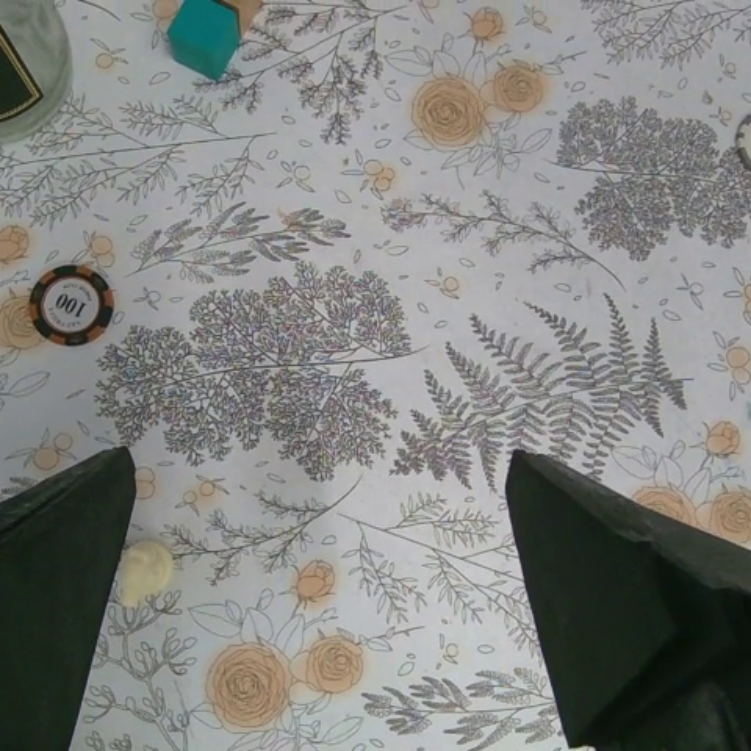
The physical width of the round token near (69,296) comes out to 1.5 in.
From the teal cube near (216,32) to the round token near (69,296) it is 5.7 in.
